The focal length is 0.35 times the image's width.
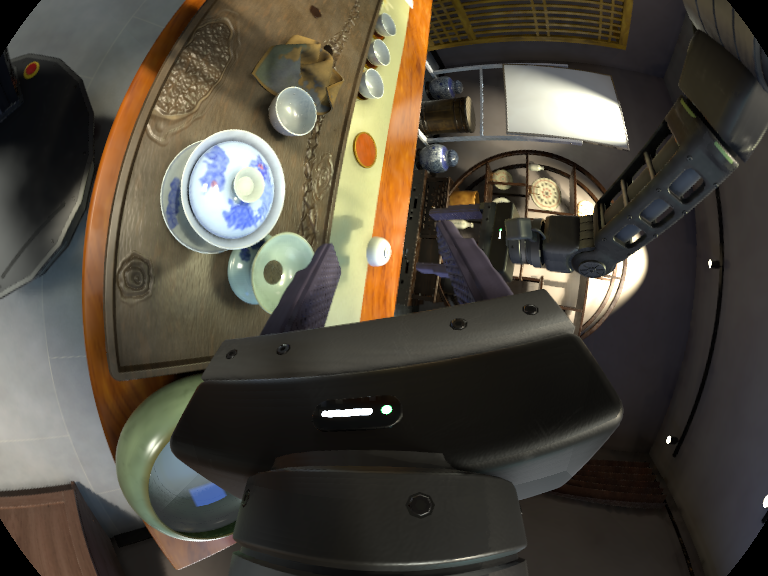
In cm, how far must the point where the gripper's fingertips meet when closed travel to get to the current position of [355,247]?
34.4

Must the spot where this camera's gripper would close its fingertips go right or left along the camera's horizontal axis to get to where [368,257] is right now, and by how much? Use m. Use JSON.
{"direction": "left", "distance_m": 0.034}

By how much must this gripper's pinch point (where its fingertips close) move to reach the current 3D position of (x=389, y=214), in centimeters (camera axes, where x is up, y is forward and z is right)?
(14.3, 42.6, 1.1)

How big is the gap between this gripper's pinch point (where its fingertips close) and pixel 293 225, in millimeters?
203

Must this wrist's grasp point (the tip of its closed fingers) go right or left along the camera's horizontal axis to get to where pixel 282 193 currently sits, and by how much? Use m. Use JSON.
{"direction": "left", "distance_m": 0.099}

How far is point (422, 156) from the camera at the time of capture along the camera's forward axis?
215.8cm

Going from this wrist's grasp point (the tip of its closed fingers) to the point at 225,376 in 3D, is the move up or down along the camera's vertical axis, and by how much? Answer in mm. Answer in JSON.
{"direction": "down", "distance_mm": 54}

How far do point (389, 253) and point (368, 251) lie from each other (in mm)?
49

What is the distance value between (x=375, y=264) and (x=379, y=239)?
0.174ft

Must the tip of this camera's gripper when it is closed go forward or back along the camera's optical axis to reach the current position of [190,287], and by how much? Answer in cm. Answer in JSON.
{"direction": "forward", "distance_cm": 4.3}

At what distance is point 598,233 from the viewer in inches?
8.93

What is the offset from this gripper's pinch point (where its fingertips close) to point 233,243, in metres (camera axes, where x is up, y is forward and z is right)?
(0.010, 0.018, -0.129)

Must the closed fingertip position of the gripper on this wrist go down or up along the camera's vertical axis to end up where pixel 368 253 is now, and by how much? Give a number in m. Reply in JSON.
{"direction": "up", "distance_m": 0.043}

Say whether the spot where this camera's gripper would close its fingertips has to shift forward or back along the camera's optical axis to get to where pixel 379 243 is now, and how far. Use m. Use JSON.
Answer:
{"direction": "forward", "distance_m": 0.364}

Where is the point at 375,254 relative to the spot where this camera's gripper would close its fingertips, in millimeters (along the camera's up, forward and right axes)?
(40, 363, -19)

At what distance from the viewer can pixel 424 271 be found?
1.451ft

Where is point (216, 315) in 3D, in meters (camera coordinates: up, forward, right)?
(-0.030, 0.258, -0.185)

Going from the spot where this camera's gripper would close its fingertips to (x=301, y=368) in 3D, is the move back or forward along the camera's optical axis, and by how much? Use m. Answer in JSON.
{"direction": "back", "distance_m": 0.117}

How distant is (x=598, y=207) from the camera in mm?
237

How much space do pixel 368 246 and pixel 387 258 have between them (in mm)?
48
